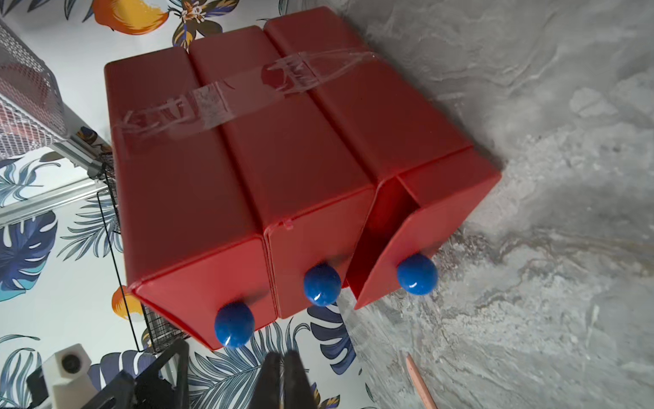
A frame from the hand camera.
1. From the camera, how far is pixel (208, 68) (centimetres)? Tell me briefly.
Maybe 22.3 cm.
2. Depth check: is pixel (444, 179) in front of pixel (600, 60) from the camera's point of view? Reply YES or NO.
NO
3. the depth at pixel (557, 156) (centimetres)? Tell me briefly.
I'd estimate 16.6 cm.
4. Please report the distance between the lens and pixel (184, 133). Measure in centimetres. Tell me briefly.
The camera is 18.3 cm from pixel (184, 133).
5. Work out how far pixel (238, 292) is from the camera's viewpoint. Measure in centimetres. Tell me briefly.
I'd estimate 19.2 cm.
6. What's the distance to pixel (140, 25) from the camera position (centimetres)? Tell me briefly.
Depth: 35.3 cm.
7. how far is pixel (140, 25) from pixel (238, 292) in real life
Measure in centimetres. Tell me briefly.
They're about 37.8 cm apart.
